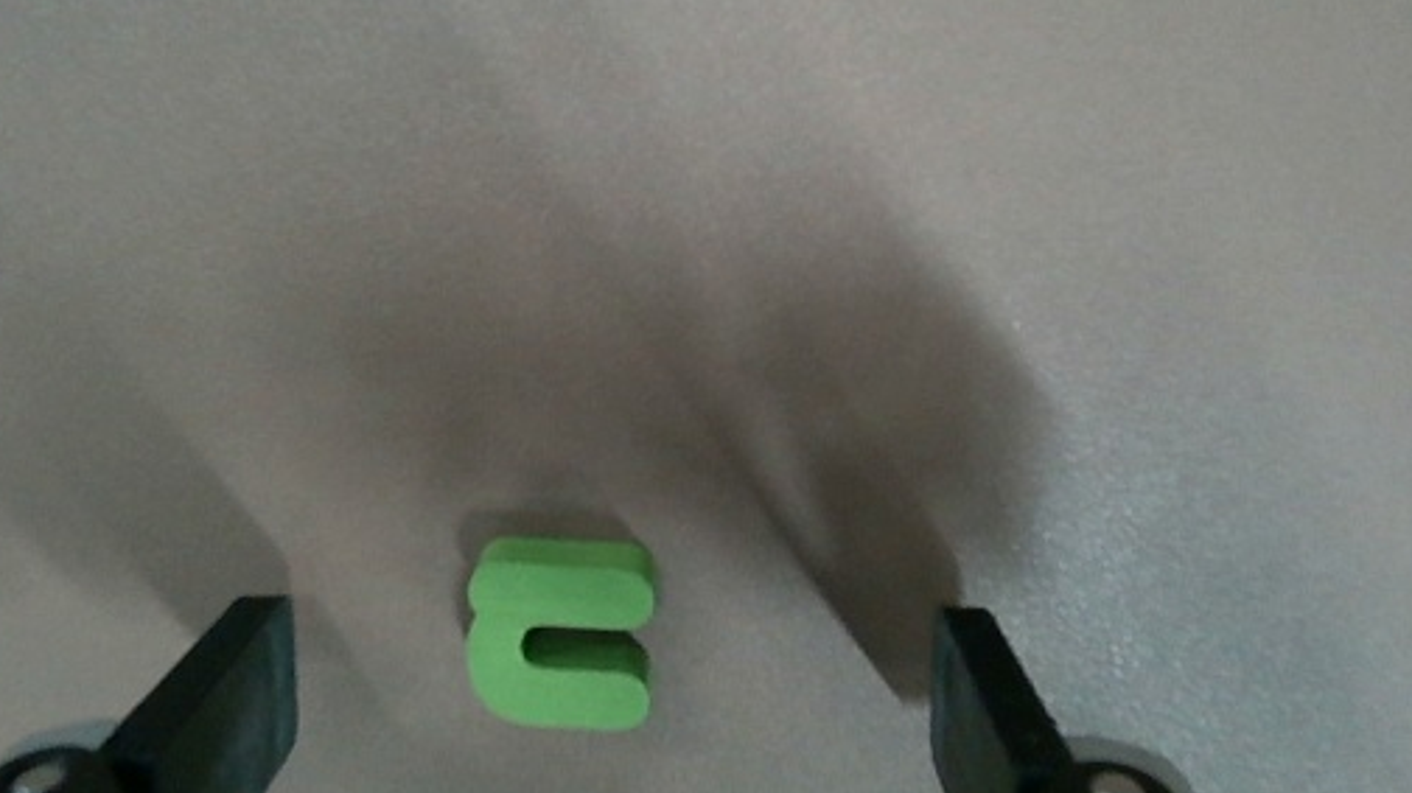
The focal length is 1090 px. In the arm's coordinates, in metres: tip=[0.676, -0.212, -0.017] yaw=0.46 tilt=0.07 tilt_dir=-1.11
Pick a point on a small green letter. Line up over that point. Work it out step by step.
Small green letter: pixel (558, 601)
Going straight down, the gripper lands at: (615, 657)
Offset right in the image ≈ -0.005 m
Offset up in the image ≈ 0.021 m
Image right, in the arm's axes = (cos(yaw), sin(yaw)) = (cos(0.46), sin(0.46)) = (0.896, 0.444)
Image up, in the arm's axes = (-sin(yaw), cos(yaw)) = (-0.444, 0.896)
Move = offset right × image right + offset up × image up = -0.005 × (0.896, 0.444) + 0.021 × (-0.444, 0.896) = (-0.014, 0.017) m
Goal = tip + move = (0.676, -0.212) + (-0.014, 0.017) = (0.662, -0.195) m
Length of the move = √((-0.014)² + 0.017²) = 0.022 m
Lined up before moving (within 0.02 m)? 0.022 ≥ 0.02, so no
